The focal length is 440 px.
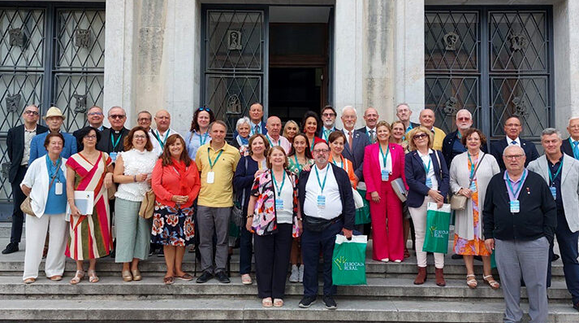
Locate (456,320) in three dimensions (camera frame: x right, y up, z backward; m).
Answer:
(1.92, -1.82, -4.95)

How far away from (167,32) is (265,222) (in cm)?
504

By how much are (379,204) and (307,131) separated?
1412mm

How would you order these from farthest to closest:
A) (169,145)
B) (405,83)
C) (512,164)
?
1. (405,83)
2. (169,145)
3. (512,164)

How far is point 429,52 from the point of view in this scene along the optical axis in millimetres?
8773

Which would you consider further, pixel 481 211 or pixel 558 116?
pixel 558 116

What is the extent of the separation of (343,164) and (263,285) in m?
1.88

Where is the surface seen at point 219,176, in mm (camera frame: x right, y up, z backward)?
(-878, -184, -5512)

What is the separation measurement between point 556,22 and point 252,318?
8127mm

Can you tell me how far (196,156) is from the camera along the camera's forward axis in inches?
226

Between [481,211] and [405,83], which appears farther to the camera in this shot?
[405,83]

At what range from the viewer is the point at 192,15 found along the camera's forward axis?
8386 millimetres

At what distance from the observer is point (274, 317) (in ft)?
16.3

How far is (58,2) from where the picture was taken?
8934mm

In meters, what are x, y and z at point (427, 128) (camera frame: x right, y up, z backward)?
(1.94, 0.46, -6.10)

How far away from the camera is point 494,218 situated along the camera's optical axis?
4.79 metres

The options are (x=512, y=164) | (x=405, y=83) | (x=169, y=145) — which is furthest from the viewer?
(x=405, y=83)

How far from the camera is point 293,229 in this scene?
5.21m

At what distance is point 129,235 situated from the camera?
5552mm

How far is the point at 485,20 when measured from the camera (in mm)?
8737

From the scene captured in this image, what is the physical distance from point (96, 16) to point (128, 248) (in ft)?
18.6

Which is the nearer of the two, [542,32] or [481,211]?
[481,211]

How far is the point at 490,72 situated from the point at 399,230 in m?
4.70
